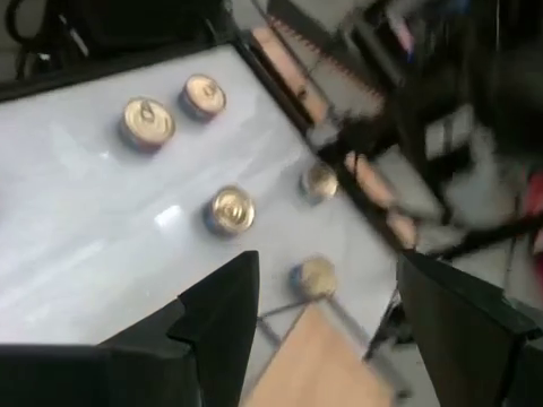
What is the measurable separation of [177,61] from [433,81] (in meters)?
0.608

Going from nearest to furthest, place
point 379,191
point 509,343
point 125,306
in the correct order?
1. point 509,343
2. point 125,306
3. point 379,191

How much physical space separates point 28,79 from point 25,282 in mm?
302

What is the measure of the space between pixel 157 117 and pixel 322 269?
407 millimetres

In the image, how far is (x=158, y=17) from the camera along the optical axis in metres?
1.151

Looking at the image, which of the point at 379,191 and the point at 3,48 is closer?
the point at 379,191

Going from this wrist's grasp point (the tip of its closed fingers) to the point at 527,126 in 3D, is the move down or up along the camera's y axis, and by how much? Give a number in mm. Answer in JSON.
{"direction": "up", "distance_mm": 64}

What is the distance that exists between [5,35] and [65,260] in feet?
4.467

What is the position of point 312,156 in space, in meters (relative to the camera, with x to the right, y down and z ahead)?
(0.104, -0.116, 0.908)

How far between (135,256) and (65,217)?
0.352 feet

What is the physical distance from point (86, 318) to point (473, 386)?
0.515m

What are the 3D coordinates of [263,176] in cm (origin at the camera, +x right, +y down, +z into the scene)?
(-1.7, -5.6, 77.7)

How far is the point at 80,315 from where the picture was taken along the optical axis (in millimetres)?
482

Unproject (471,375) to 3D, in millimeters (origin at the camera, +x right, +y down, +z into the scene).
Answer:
(38, 33, 67)

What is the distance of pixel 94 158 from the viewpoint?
1.902 ft

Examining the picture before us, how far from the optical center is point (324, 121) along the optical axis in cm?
98.2

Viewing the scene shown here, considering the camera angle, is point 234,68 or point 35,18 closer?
point 234,68

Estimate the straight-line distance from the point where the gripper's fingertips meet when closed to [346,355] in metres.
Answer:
0.461

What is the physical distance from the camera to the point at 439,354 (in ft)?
0.259

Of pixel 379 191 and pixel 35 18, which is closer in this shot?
pixel 379 191

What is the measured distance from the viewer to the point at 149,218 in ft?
1.946

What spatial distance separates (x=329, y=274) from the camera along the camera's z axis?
2.341 feet

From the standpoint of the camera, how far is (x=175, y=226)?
2.014ft

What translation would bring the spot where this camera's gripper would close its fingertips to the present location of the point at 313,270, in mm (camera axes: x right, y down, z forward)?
(65, 108, 585)

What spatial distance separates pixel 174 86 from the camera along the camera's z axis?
735mm

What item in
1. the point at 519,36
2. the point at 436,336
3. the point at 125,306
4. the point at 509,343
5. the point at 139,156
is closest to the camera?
the point at 509,343

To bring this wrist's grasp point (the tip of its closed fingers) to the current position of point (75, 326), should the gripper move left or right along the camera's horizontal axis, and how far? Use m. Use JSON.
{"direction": "left", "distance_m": 0.265}
